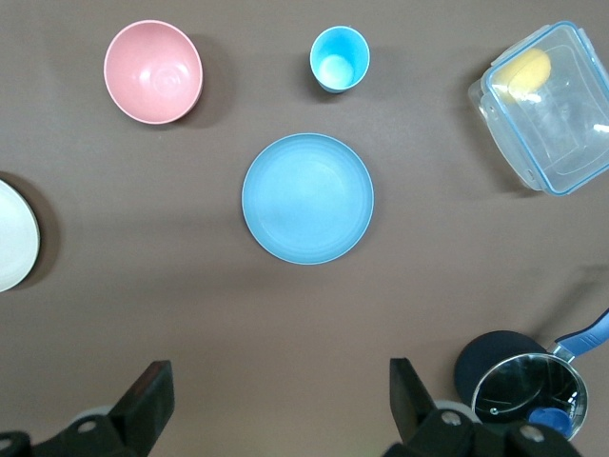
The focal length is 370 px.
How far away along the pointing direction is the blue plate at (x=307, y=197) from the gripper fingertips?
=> 16.6in.
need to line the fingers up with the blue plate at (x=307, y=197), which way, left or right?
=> Right.
